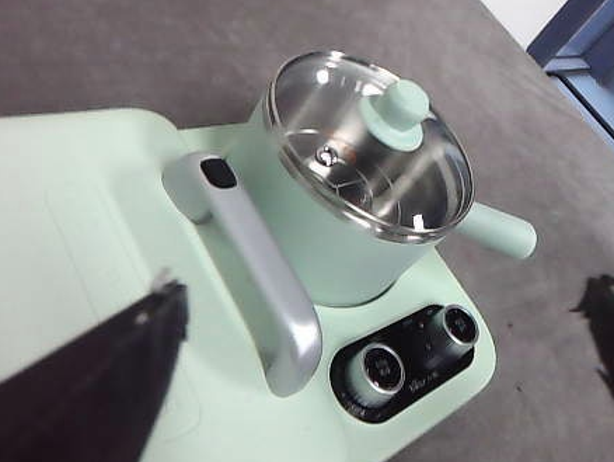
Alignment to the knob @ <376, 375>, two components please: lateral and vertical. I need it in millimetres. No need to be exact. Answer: left by 9mm, then down by 196mm
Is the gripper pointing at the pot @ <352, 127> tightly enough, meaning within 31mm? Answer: nope
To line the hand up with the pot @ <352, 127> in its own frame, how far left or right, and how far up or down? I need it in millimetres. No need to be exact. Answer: left by 25mm, then down by 65mm
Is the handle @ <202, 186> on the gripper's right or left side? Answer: left
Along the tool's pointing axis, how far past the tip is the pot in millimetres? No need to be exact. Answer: 292mm
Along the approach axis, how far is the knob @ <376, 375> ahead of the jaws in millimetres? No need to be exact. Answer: 210mm
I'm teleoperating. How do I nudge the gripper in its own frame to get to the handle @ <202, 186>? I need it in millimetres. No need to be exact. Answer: left by 102mm, then down by 70mm, then forward by 210mm
